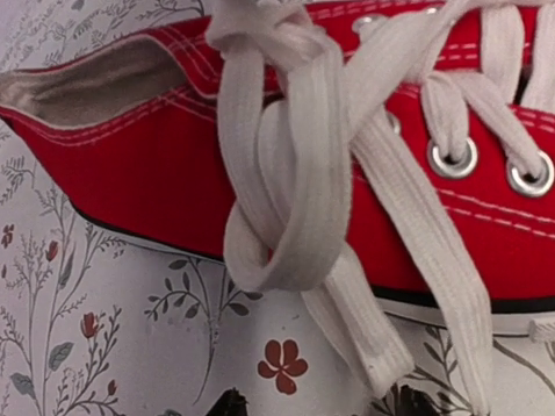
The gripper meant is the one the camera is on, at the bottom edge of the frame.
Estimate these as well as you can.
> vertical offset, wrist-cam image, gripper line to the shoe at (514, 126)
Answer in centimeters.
A correction of 7.2 centimetres up.
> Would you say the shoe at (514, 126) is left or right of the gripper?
right
